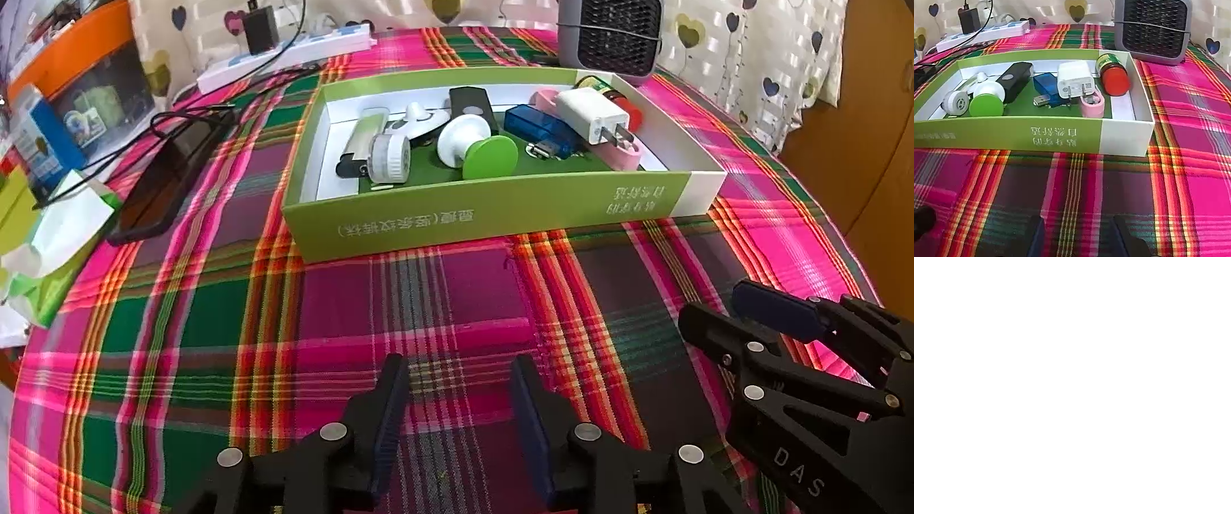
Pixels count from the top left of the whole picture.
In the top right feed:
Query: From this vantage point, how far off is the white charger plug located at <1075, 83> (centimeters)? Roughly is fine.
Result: roughly 18 centimeters
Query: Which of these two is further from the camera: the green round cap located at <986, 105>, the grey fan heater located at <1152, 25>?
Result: the grey fan heater
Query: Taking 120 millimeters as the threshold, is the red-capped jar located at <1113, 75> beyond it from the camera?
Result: yes
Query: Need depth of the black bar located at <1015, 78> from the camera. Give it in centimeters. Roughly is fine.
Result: roughly 22 centimeters
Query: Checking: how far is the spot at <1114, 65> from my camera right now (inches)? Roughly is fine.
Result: roughly 9 inches
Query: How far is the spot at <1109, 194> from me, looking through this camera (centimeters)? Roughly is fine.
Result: roughly 14 centimeters
